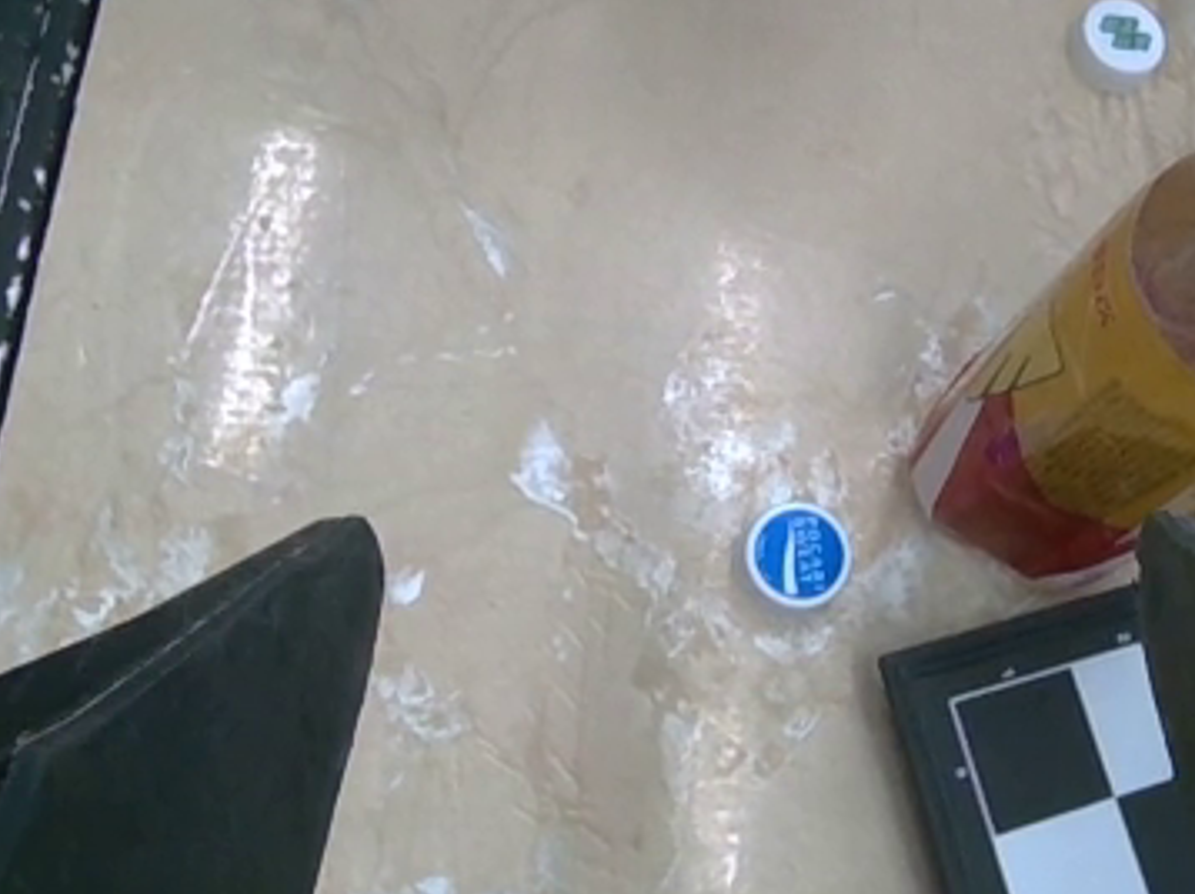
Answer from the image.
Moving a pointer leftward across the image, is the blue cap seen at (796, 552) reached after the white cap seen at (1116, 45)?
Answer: yes
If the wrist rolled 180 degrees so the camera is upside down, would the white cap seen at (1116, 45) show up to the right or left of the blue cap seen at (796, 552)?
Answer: left
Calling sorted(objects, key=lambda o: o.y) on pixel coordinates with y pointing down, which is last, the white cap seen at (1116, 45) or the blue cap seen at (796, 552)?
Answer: the blue cap
